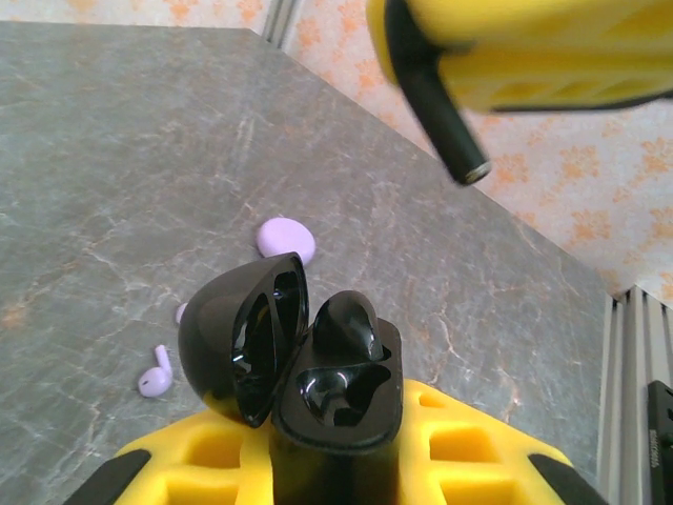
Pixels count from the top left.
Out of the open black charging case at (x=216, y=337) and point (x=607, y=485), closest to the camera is the open black charging case at (x=216, y=337).
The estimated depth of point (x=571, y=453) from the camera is 32.3 cm.
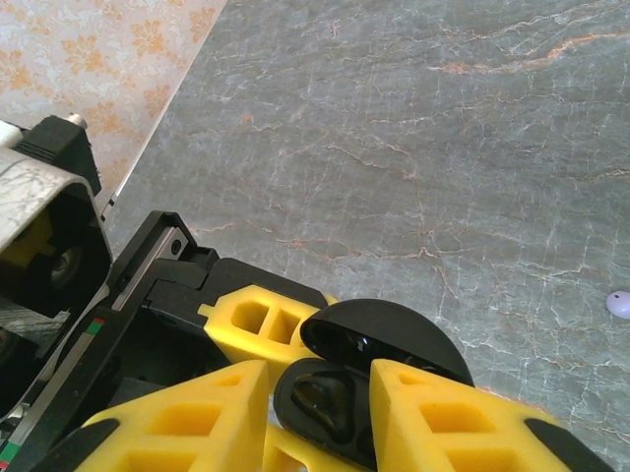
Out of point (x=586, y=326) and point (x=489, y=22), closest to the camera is point (x=586, y=326).
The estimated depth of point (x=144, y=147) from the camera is 57.5 cm.
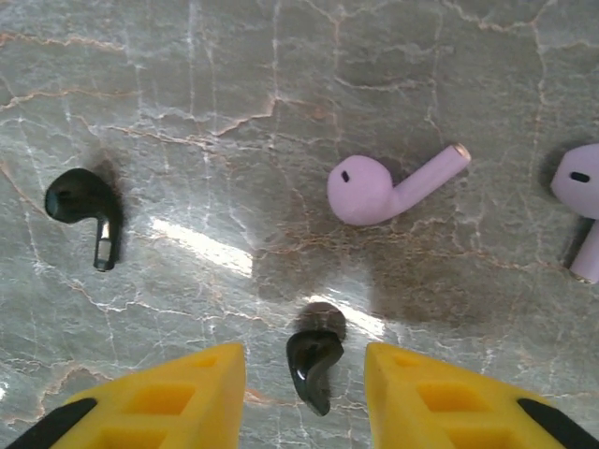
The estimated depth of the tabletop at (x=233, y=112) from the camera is 9.3 cm.
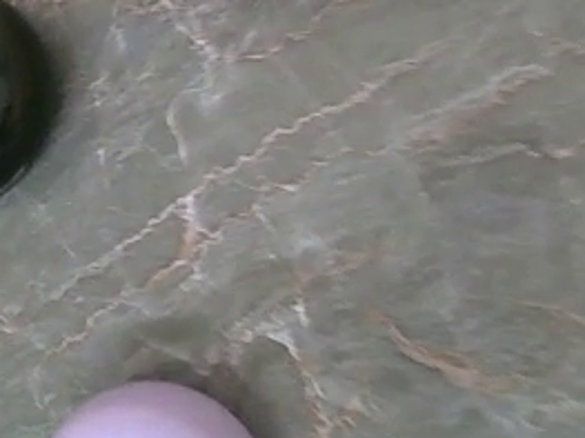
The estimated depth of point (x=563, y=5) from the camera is 16.8 cm.
